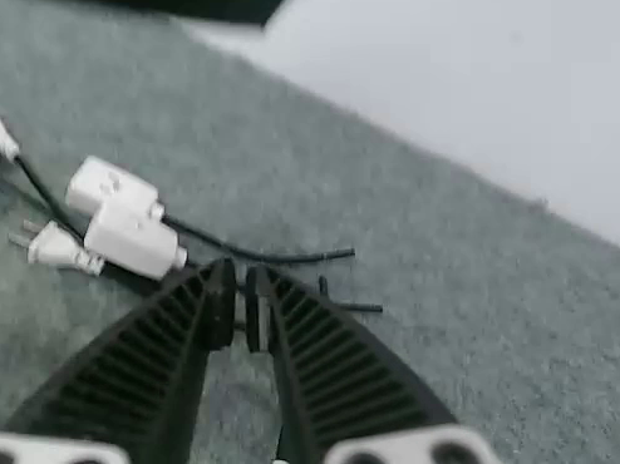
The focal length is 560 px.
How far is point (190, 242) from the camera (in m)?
0.35
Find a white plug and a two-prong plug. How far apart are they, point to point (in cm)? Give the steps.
White plug: at (134, 241), depth: about 30.8 cm
Two-prong plug: at (53, 247), depth: about 30.7 cm
Gap in the image plane: about 4.4 cm
Depth gap = 30.8 - 30.7 = 0.1 cm
Straight-line distance = sqrt(gap in the image plane^2 + depth gap^2) = sqrt(4.4^2 + 0.1^2) = 4.4 cm
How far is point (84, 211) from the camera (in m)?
0.34
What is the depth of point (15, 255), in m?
0.31
